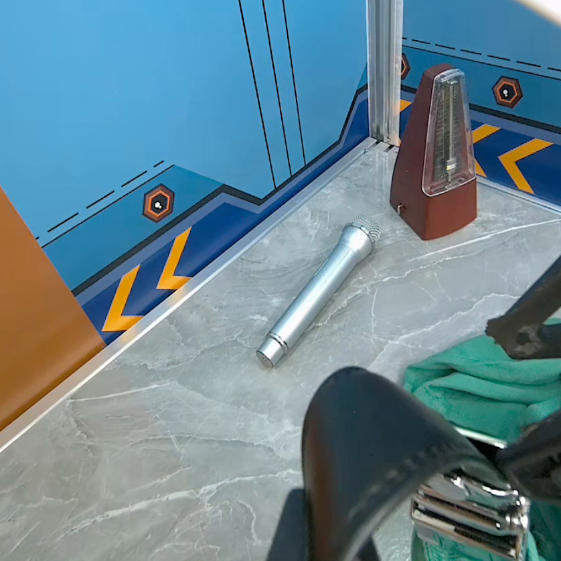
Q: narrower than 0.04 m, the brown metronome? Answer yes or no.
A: No.
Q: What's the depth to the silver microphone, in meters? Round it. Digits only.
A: 0.59
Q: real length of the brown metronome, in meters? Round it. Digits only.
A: 0.21
